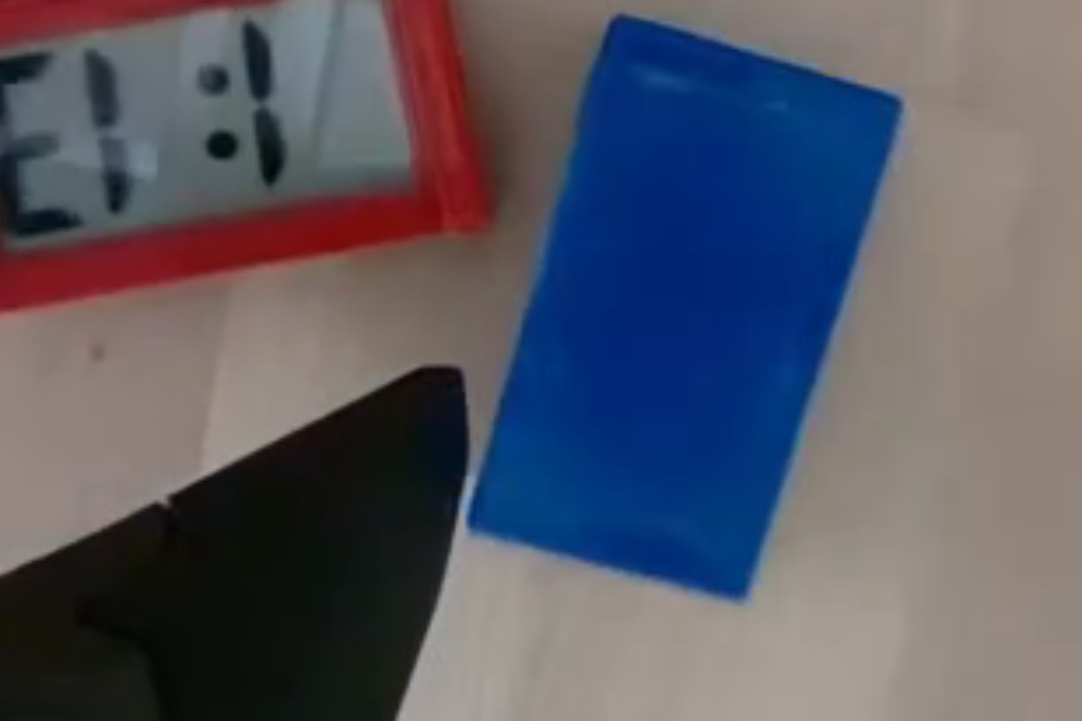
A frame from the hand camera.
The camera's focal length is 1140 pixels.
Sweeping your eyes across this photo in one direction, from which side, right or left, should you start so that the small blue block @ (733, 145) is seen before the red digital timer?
right
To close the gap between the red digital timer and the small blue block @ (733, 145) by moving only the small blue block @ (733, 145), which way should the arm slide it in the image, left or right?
left
